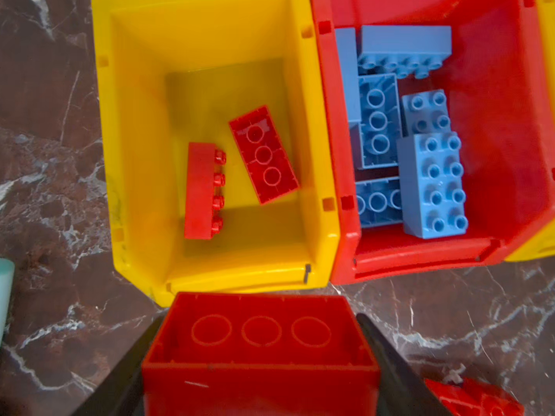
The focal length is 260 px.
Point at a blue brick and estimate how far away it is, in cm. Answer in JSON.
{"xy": [430, 169], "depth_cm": 16.9}
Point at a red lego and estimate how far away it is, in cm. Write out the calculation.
Pixel: (254, 131)
Edge pixels: (247, 113), (280, 196)
Size in the image = √((280 − 247)² + (196 − 113)²) = 89 px
True size ≈ 6.2 cm
Distance from the camera = focal length × true size / size in the image = 260 × 6.2 / 89 = 18.1 cm
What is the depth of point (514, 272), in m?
0.21
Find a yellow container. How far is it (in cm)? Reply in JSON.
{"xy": [205, 51], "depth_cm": 19.2}
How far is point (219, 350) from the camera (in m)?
0.07
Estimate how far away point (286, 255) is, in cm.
18.5
